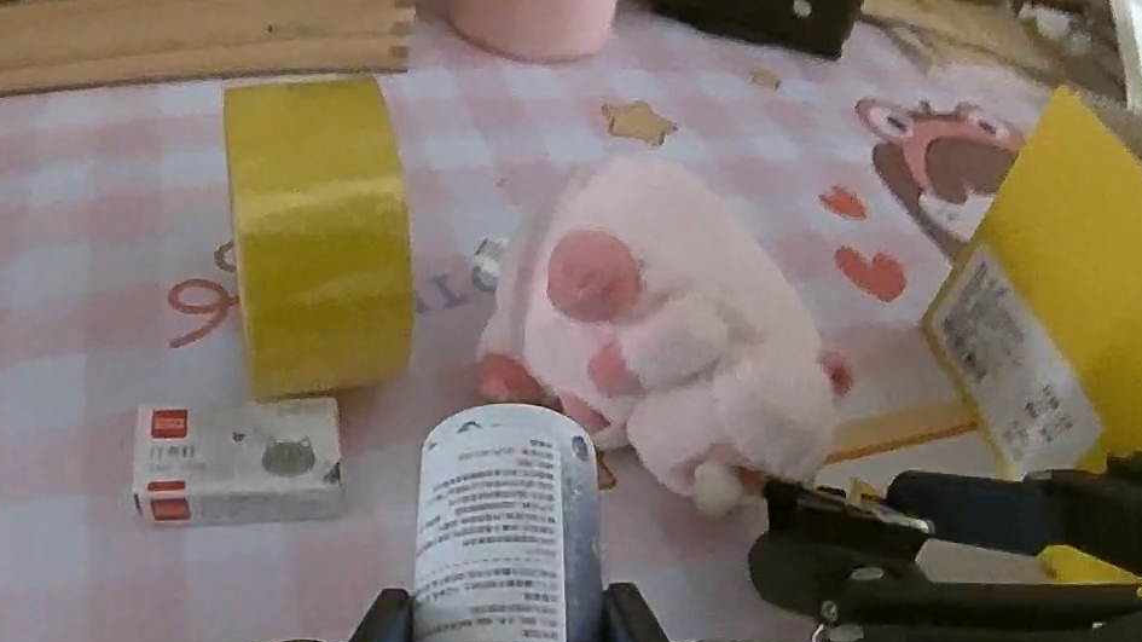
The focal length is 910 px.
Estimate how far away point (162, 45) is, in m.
0.347
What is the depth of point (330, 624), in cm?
21.9
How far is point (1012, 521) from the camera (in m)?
0.206
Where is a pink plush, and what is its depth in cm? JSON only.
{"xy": [643, 311], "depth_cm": 21.9}
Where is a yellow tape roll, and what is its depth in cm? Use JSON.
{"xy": [320, 229], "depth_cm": 21.2}
